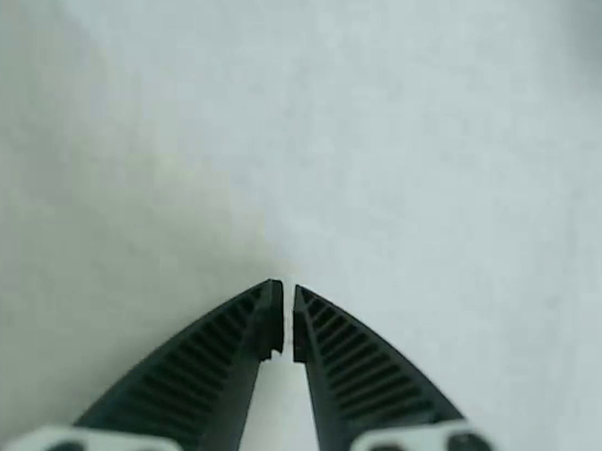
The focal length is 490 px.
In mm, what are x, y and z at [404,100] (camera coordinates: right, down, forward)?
(30, -36, 141)

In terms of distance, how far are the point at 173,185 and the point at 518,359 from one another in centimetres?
10.7

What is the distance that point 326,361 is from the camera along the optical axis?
0.10 m

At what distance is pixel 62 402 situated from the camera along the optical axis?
12.8 centimetres

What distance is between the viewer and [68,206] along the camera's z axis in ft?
0.43

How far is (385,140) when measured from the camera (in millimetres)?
139

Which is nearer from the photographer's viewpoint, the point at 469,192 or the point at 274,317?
the point at 274,317

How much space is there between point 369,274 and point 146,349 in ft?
0.20

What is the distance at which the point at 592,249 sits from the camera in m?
0.14

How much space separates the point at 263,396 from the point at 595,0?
152 mm

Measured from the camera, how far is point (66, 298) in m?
0.13

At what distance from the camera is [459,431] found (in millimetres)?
79

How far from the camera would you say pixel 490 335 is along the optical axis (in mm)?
138

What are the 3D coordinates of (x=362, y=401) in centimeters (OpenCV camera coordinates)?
(1.1, 3.2, 8.9)

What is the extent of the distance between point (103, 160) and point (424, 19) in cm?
9.9

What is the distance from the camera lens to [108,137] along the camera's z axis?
133 mm

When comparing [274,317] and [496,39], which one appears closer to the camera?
[274,317]

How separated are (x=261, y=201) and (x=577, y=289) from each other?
0.09 metres

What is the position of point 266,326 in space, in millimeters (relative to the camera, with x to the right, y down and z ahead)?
(-8, 24, 115)

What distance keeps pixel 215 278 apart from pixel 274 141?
0.134 ft
